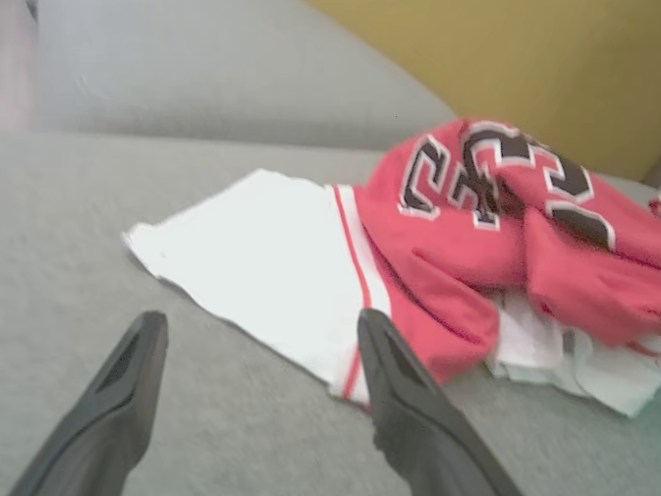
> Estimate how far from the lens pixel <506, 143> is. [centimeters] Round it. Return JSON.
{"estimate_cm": 26}
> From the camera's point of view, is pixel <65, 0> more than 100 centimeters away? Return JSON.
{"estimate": false}
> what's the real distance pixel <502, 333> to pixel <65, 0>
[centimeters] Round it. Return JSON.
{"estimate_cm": 77}
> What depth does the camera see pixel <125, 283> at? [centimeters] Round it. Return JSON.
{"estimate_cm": 20}
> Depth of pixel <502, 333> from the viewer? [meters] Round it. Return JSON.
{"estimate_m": 0.23}
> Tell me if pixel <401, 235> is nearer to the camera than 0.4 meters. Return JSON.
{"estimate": true}
